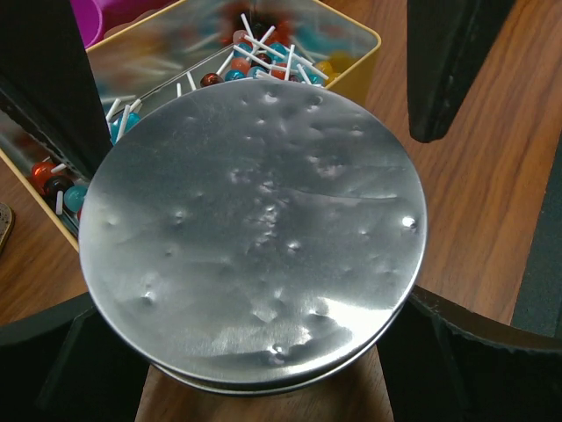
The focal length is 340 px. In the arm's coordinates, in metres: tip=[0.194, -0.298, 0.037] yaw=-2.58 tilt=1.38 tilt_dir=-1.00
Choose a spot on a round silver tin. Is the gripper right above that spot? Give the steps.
Round silver tin: pixel (255, 236)
Spot straight below the gripper: (267, 270)
Offset right in the picture ≈ 0.002 m
Offset up in the picture ≈ -0.020 m, after correcting for the viewing angle (in raw pixels, the point is above the landing spot)
Picture right, in the arm's axes = (cos(yaw), sin(yaw)) = (cos(-2.58), sin(-2.58)) = (-0.846, -0.533)
Picture up, in the arm's axes = (-sin(yaw), cos(yaw)) = (0.533, -0.846)
Move = offset right · picture right + offset up · picture up = 0.002 · (-0.846, -0.533) + (-0.020) · (0.533, -0.846) = (-0.012, 0.016) m
New position = tip + move = (0.194, -0.298) + (-0.012, 0.016) = (0.182, -0.282) m
Length of the move = √((-0.012)² + 0.016²) = 0.02000 m
Lined up (within 0.02 m)? 0.02000 ≥ 0.02, so no
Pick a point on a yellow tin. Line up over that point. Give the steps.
Yellow tin: pixel (360, 69)
Spot straight below the gripper: (267, 270)
Offset right in the picture ≈ 0.049 m
Offset up in the picture ≈ 0.110 m
Picture right, in the arm's axes = (cos(yaw), sin(yaw)) = (cos(-2.58), sin(-2.58)) = (-0.846, -0.533)
Picture up, in the arm's axes = (-sin(yaw), cos(yaw)) = (0.533, -0.846)
Move = offset right · picture right + offset up · picture up = 0.049 · (-0.846, -0.533) + 0.110 · (0.533, -0.846) = (0.017, -0.119) m
New position = tip + move = (0.194, -0.298) + (0.017, -0.119) = (0.211, -0.417) m
Length of the move = √(0.017² + (-0.119)²) = 0.120 m
Lined up already (within 0.02 m)? 0.120 ≥ 0.02, so no
